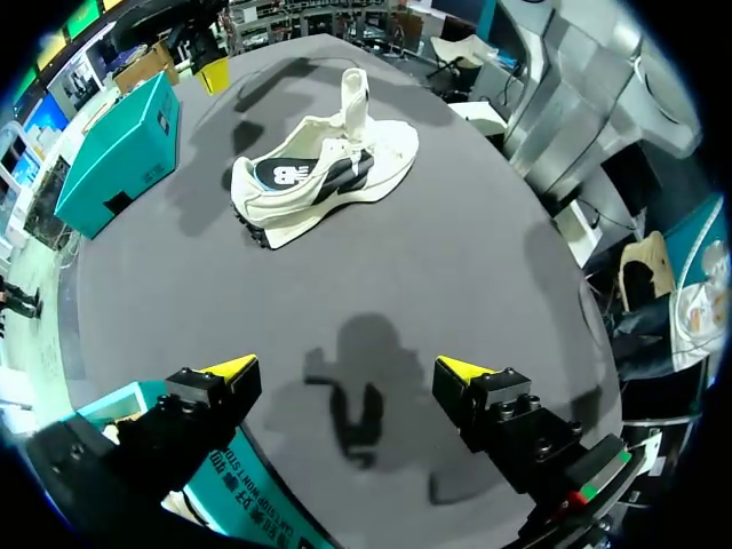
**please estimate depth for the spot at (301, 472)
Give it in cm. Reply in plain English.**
In camera coordinates, the spot at (301, 472) has a depth of 21.7 cm.

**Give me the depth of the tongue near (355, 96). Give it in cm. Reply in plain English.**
Measured from the camera, the tongue near (355, 96) is 19.2 cm away.

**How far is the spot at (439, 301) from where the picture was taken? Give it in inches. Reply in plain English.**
The estimated depth of the spot at (439, 301) from the camera is 11.6 in.

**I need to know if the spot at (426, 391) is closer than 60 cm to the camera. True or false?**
True.

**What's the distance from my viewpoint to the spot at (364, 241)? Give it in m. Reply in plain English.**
From the viewpoint of this photo, the spot at (364, 241) is 0.315 m away.

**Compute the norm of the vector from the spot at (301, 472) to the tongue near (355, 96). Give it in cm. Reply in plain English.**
Measured in 3D, the distance from the spot at (301, 472) to the tongue near (355, 96) is 42.6 cm.

